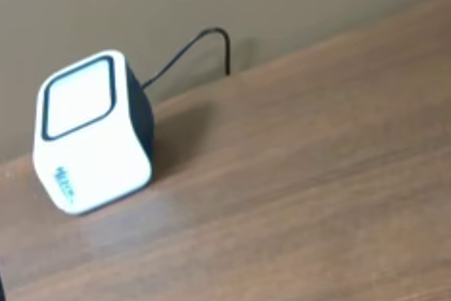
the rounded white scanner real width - 103 mm.
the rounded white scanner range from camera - 523 mm.
